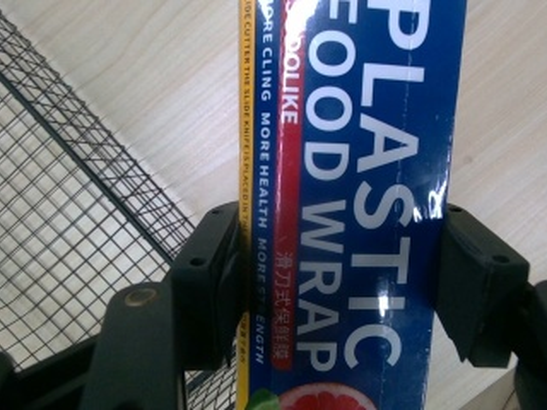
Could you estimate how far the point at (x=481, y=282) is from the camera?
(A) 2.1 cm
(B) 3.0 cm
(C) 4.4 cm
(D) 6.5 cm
(D)

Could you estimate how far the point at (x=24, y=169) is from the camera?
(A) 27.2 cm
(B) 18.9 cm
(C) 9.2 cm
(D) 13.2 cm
(A)

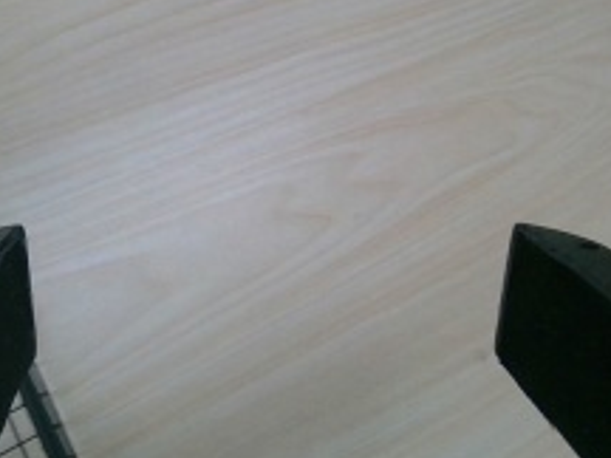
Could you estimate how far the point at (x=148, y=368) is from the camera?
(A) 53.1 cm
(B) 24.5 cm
(B)

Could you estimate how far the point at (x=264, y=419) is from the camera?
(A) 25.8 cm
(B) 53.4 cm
(A)

